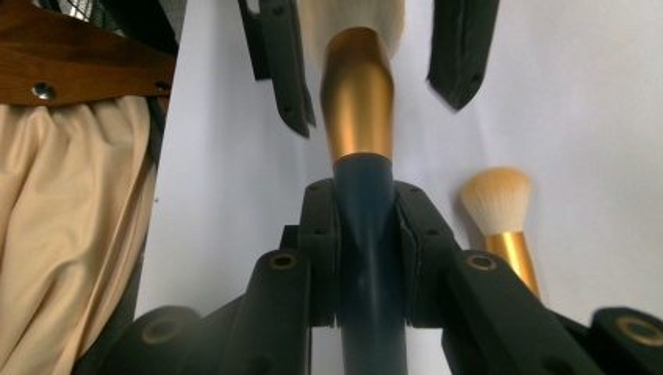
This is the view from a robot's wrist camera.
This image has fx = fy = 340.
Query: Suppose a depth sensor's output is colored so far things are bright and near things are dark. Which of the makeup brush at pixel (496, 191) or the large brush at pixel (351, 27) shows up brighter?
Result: the makeup brush
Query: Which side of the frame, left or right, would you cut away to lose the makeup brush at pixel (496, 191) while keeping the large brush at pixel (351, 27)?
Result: right
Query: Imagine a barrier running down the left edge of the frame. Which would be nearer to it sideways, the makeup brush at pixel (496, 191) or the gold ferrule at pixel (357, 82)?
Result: the gold ferrule
